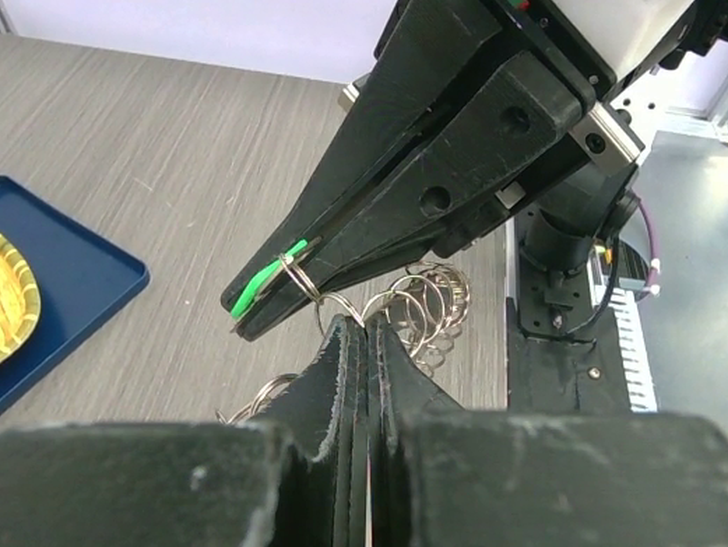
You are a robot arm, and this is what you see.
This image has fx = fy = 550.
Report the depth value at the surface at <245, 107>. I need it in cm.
67.9 centimeters

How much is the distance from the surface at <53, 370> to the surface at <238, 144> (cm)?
31.1 centimeters

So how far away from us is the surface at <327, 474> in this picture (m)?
0.046 meters

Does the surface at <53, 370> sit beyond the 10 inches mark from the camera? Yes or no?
yes

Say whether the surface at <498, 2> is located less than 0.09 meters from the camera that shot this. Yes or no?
no

